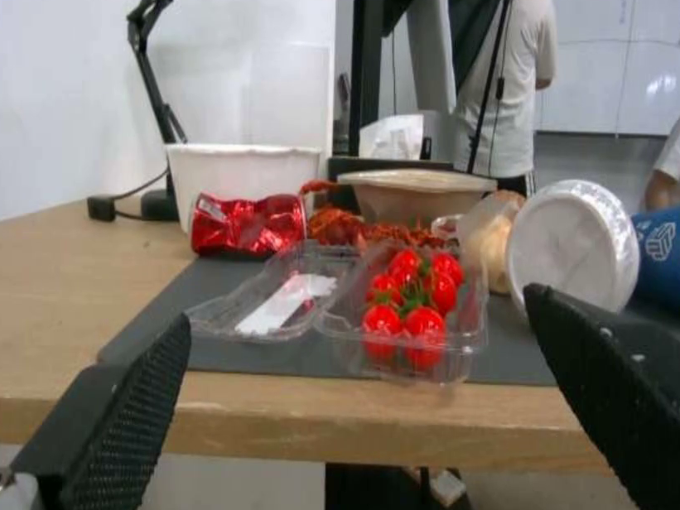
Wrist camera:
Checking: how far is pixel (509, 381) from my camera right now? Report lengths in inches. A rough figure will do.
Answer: 9
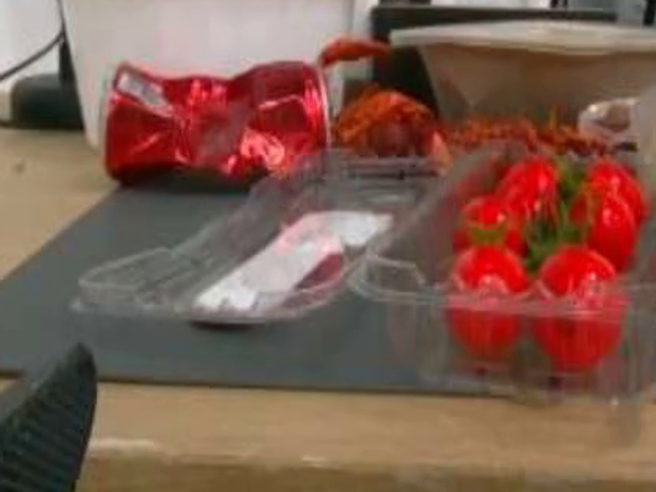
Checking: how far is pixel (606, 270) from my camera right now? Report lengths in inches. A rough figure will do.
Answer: 8
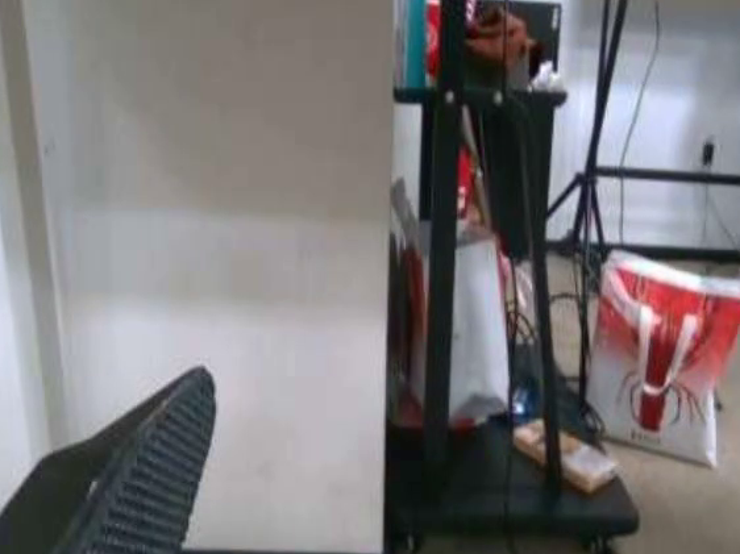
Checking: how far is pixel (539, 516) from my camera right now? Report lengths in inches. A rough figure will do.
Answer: 38
